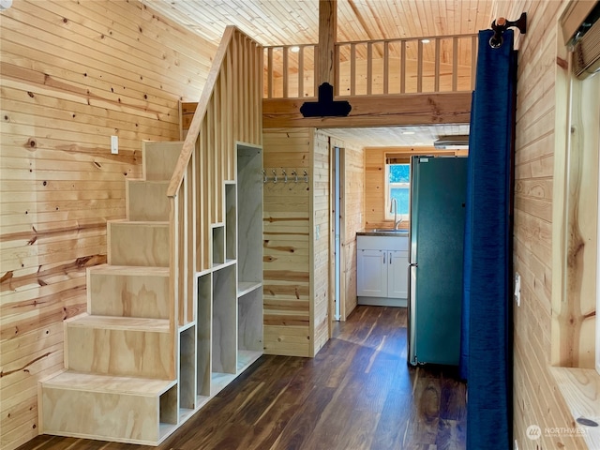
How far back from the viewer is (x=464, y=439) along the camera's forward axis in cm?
335

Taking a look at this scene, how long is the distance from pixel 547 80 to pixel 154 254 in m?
2.97

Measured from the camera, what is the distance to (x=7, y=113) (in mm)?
3133

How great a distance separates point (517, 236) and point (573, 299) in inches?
36.2

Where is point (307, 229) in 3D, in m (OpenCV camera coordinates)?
(0.07, 0.04, 4.99)

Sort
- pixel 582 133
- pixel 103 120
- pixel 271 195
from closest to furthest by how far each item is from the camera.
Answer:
pixel 582 133 → pixel 103 120 → pixel 271 195

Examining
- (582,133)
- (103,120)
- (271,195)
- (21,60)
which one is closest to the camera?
(582,133)

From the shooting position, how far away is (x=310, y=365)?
15.8ft

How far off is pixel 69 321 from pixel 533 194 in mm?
2925

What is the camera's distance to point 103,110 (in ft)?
13.0

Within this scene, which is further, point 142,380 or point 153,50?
point 153,50

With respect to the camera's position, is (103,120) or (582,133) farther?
(103,120)

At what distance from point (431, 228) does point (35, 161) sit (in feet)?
10.1

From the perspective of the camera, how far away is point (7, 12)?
3.12 m

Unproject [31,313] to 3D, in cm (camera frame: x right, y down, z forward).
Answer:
(-161, 53, 332)

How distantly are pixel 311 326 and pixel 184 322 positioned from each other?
1721 millimetres

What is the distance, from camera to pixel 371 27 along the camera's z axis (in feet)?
19.1

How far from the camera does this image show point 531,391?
2016 mm

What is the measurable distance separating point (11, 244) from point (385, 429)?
251 centimetres

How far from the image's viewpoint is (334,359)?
4.98 m

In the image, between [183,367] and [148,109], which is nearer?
[183,367]

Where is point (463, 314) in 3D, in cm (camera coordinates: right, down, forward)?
(124, 68, 420)

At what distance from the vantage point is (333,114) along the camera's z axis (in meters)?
4.87
